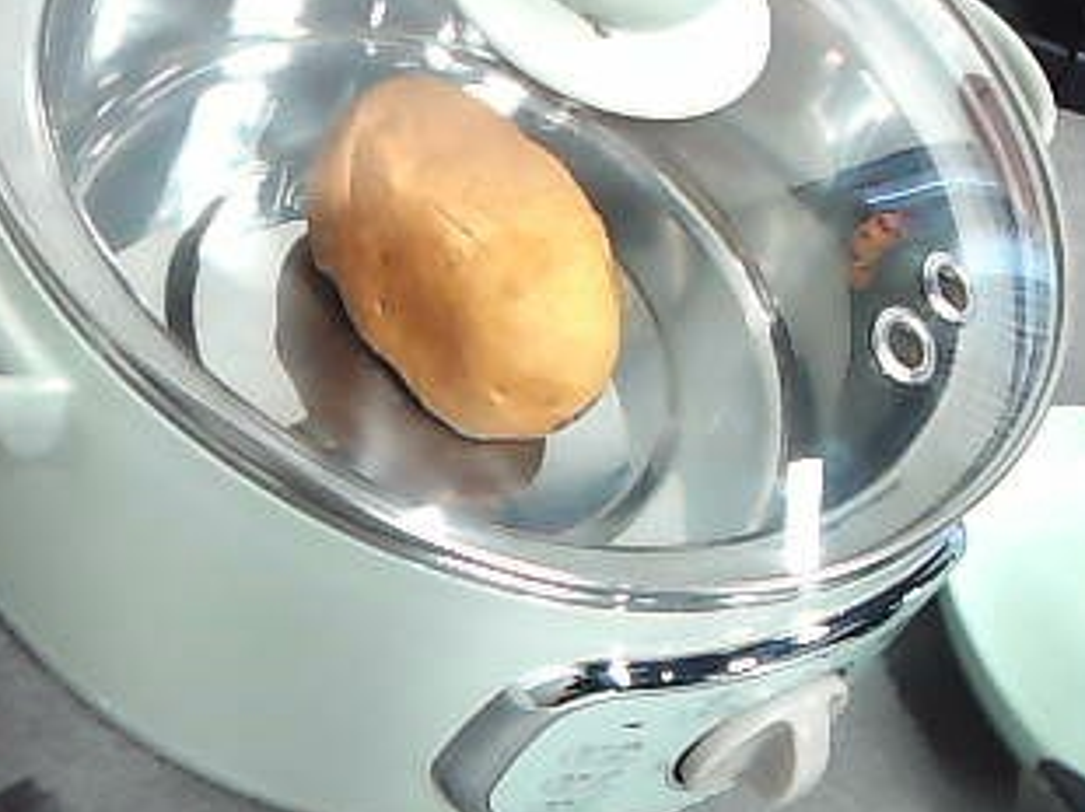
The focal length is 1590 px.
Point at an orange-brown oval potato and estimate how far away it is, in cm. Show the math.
Position in the image: (460, 239)
Edges: (343, 122), (596, 394)
Span in pixels = √((596 - 343)² + (394 - 122)²) = 371 px
Actual span ≈ 8.6 cm
Distance = focal length · actual span / span in pixels = 1590 · 8.6 / 371 = 36.9 cm
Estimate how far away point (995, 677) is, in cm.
44.6
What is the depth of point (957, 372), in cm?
34.4
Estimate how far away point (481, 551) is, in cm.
26.4
